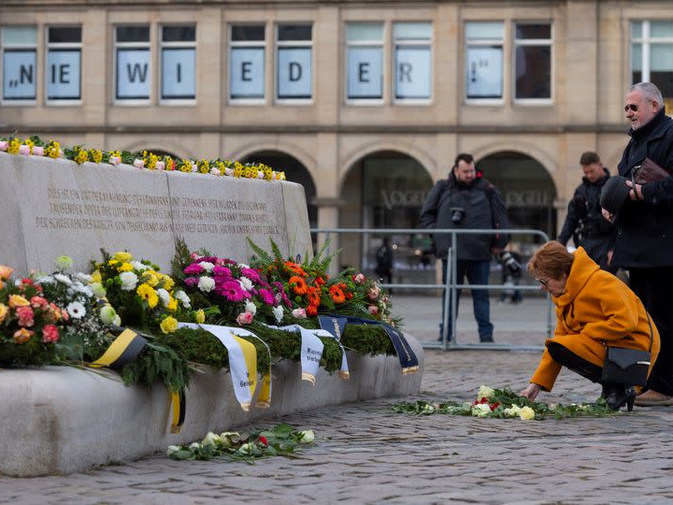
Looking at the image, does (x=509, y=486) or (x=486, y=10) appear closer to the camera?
(x=509, y=486)

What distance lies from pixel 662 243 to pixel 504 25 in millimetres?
30102

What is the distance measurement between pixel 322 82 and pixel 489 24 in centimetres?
478

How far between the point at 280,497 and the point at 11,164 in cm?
256

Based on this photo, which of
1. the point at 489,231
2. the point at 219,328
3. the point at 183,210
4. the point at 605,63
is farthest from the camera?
the point at 605,63

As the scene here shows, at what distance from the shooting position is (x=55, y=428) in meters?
6.26

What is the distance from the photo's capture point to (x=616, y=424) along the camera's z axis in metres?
8.67

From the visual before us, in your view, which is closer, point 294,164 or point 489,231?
point 489,231

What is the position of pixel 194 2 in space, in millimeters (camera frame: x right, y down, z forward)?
(-3878, -6847, 39519)

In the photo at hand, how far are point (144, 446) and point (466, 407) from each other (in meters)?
2.81

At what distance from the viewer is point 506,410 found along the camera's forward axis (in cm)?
901

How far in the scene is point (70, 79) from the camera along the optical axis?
40.6 metres

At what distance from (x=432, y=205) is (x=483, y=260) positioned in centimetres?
85

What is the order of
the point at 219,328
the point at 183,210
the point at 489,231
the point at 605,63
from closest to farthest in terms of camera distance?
the point at 219,328, the point at 183,210, the point at 489,231, the point at 605,63

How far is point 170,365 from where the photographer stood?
23.0 ft

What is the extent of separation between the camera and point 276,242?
10.6 m

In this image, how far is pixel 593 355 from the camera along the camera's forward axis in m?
9.04

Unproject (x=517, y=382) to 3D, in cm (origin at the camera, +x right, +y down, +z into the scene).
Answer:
(147, 106, 1170)

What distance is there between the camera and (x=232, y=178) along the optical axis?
1015 centimetres

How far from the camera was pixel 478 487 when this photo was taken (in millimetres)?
6189

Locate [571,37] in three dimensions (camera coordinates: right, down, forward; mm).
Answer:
(6177, -5637, 37958)

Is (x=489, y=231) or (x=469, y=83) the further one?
(x=469, y=83)

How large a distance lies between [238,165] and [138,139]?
2994cm
